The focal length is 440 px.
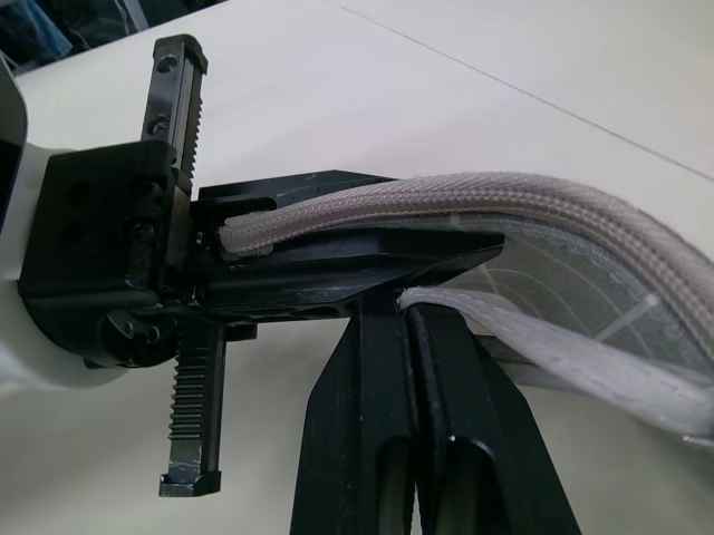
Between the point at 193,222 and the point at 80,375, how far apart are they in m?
0.048

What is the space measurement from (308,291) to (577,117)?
0.269m

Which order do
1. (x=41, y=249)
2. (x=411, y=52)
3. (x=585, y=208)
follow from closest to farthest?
(x=585, y=208) < (x=41, y=249) < (x=411, y=52)

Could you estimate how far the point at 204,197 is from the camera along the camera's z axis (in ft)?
0.380

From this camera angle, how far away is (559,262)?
3.22 inches

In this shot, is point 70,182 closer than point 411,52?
Yes

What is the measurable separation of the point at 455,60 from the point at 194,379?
33.8cm

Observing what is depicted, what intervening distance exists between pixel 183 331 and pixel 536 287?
0.088 m

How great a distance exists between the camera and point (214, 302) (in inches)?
4.18

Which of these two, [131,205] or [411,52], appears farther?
[411,52]

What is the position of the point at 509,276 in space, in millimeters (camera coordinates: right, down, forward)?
(33, 2, 94)

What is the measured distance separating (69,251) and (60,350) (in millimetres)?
27

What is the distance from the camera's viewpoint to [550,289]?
9.0cm

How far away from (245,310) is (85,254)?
36 millimetres

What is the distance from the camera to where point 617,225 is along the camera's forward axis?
0.066 m

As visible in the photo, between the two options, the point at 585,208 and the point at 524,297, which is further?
the point at 524,297

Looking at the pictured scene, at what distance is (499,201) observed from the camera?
7.7cm

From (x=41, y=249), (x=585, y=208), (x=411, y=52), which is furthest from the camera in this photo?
(x=411, y=52)

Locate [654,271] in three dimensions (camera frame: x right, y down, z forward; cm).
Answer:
(4.6, 0.1, 6.7)

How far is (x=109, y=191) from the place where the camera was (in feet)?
0.323

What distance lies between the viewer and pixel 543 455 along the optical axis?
59mm

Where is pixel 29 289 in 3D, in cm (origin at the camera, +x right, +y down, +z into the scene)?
(-6.8, 0.5, 9.2)

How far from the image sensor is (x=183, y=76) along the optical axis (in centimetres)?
12.6
